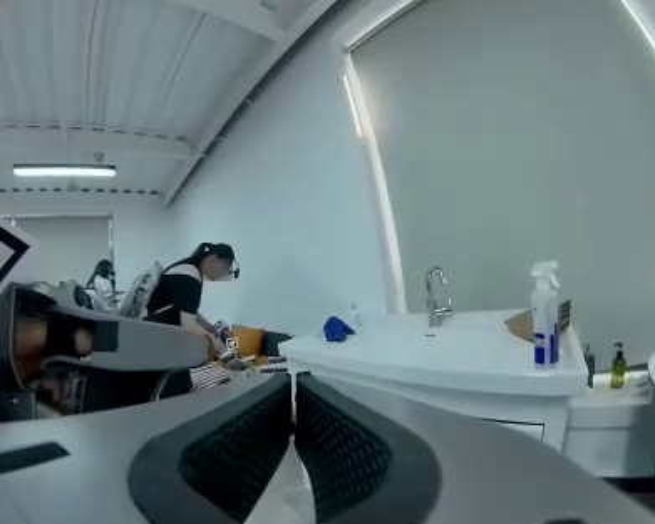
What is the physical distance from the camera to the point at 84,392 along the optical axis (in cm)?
12.7

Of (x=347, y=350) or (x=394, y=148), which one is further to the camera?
(x=394, y=148)

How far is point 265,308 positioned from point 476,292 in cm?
152.9

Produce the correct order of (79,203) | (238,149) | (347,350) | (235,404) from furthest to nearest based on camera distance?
(79,203) → (238,149) → (347,350) → (235,404)

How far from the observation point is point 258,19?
3.950 ft

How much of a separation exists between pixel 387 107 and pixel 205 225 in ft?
7.930

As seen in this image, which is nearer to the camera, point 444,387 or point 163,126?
point 444,387

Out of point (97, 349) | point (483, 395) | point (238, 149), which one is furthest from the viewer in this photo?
point (238, 149)

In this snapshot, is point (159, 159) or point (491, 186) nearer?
point (491, 186)

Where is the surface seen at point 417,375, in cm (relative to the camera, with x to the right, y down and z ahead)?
(24.6, 30.4, 63.6)

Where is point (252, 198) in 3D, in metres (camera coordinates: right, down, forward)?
(-0.651, -0.556, 2.064)

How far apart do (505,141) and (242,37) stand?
1.944m

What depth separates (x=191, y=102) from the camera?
201.5cm

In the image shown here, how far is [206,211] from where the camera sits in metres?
2.744

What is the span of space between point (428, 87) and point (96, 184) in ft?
14.687

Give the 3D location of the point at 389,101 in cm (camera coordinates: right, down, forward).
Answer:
(39.1, -95.0, 132.9)

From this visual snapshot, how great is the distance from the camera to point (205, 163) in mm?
2754

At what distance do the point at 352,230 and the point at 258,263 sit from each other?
98.5 centimetres

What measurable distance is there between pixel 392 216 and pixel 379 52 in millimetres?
1082

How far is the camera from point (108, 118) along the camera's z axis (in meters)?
1.742

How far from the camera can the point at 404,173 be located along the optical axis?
1331mm

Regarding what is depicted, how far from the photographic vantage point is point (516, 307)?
3.319ft

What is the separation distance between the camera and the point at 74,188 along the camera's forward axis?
2.652 meters
